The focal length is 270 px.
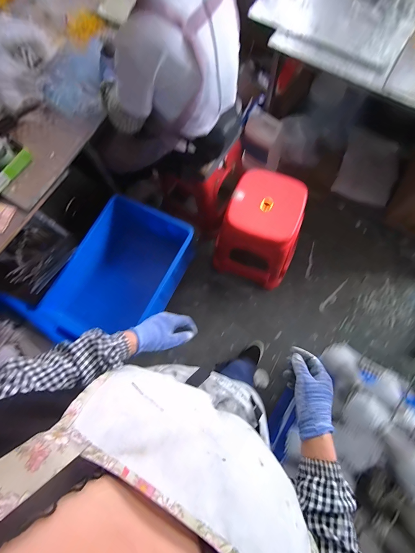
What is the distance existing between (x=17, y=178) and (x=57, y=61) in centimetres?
57.7

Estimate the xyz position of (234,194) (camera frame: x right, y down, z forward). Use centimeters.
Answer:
(11.5, -34.7, 116.3)

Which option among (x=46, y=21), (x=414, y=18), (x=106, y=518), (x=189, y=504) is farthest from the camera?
(x=46, y=21)

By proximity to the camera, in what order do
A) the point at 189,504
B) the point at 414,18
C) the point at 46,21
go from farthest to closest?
the point at 46,21 > the point at 414,18 > the point at 189,504

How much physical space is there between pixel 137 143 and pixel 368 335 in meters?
1.450

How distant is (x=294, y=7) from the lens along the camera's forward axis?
112.5 centimetres

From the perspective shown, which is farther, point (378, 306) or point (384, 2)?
point (378, 306)

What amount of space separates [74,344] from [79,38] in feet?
4.647

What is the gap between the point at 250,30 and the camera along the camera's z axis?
1638mm

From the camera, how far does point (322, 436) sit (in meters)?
0.424

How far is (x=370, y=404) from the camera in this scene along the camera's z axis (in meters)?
0.702

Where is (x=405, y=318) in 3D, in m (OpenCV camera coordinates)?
(1.047, 0.223, 1.447)

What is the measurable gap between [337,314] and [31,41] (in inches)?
73.63

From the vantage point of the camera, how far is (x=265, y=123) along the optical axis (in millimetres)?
1316

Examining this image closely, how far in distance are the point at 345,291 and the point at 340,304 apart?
7.9 centimetres

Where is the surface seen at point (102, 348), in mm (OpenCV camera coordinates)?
(-178, 123, 466)

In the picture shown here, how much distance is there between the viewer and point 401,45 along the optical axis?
1027 millimetres

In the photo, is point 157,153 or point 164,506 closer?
point 164,506

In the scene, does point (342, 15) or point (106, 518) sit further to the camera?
point (342, 15)

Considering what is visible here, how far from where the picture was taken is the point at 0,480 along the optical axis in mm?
159

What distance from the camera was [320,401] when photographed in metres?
0.453

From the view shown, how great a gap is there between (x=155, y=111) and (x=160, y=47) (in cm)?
18.0

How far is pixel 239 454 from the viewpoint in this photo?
259 millimetres
